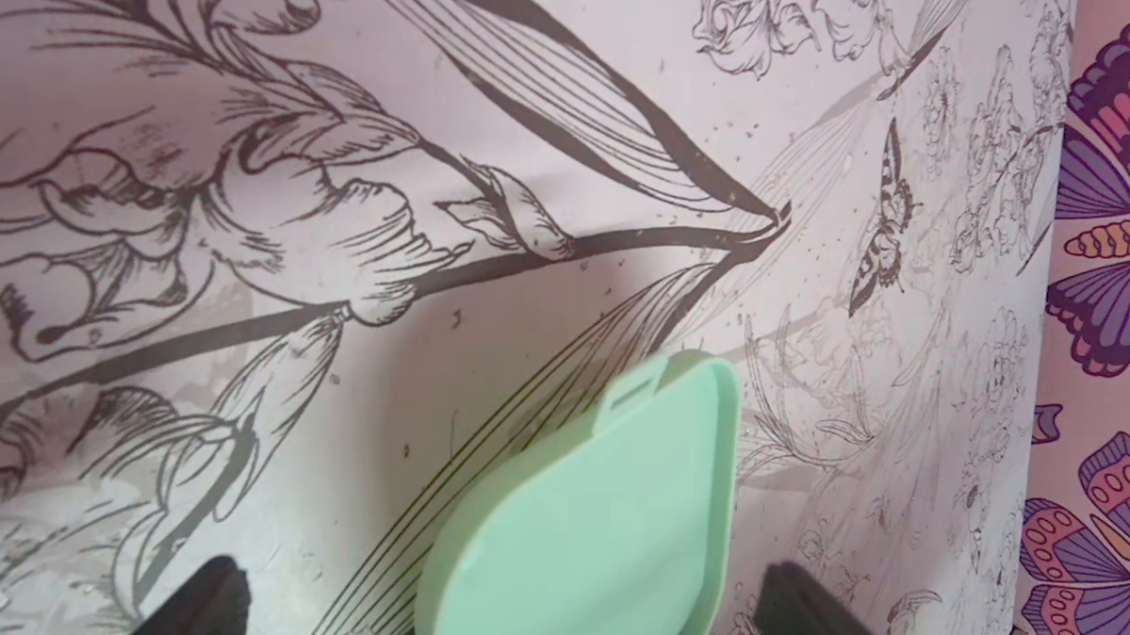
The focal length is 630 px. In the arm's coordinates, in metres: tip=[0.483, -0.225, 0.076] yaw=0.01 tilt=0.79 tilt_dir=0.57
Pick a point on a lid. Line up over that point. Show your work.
Lid: at (573, 576)
Where the gripper would land: (337, 469)
Error right in the image ≈ 0.059 m
Error up in the image ≈ -0.040 m
Image right, in the arm's axes = (cos(yaw), sin(yaw)) = (cos(0.01), sin(0.01)) = (1.000, 0.010)
Image up, in the arm's axes = (-sin(yaw), cos(yaw)) = (-0.010, 1.000)
Move = error right × image right + error up × image up = 0.059 × (1.000, 0.010) + (-0.040) × (-0.010, 1.000) = (0.059, -0.039) m
Target = tip + move = (0.483, -0.225) + (0.059, -0.039) = (0.542, -0.264) m
Distance to move = √(0.059² + (-0.039)²) = 0.071 m
Already lined up (within 0.02 m)? 0.071 ≥ 0.02, so no
